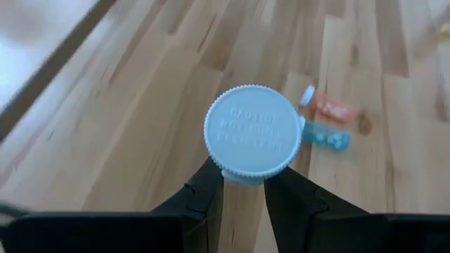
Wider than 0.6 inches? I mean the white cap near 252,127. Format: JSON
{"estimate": true}

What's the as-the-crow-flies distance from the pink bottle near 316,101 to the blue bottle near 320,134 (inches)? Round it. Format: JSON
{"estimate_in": 2}

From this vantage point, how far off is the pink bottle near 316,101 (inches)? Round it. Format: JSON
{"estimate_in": 12}

